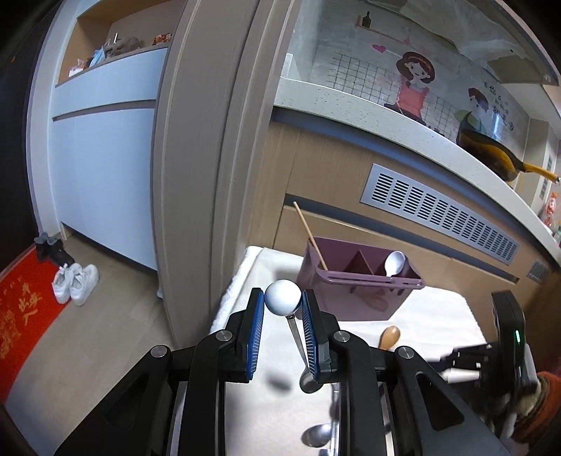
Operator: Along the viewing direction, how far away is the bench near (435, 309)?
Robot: It's roughly 0.386m from the lens.
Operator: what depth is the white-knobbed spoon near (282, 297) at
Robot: Roughly 0.109m.
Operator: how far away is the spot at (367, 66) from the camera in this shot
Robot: About 0.657m.
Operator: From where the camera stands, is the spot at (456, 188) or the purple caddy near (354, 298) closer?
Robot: The closer one is the purple caddy near (354, 298).
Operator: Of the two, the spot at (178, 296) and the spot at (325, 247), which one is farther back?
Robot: That's the spot at (178, 296).
